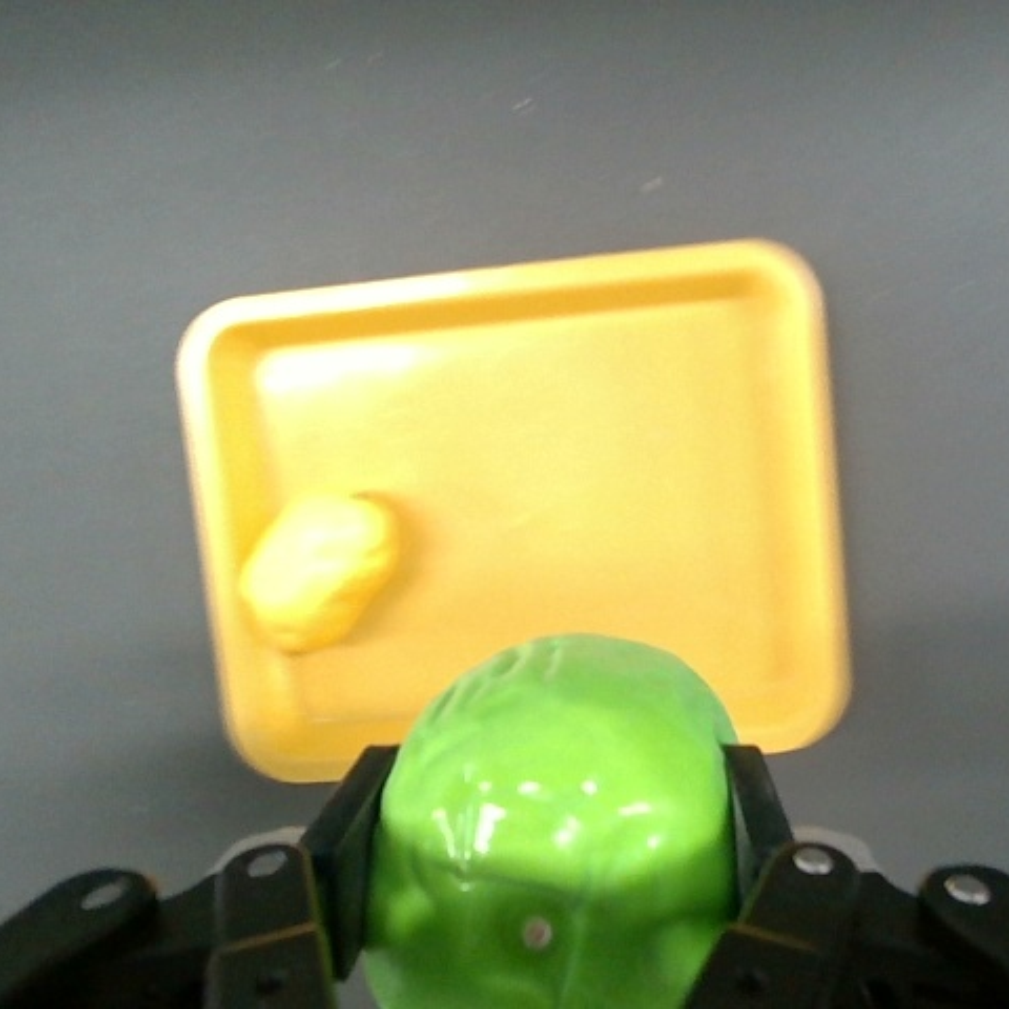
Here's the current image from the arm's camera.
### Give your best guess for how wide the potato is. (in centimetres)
Somewhere near 9.5 centimetres.

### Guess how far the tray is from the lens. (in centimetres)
That's 44.6 centimetres.

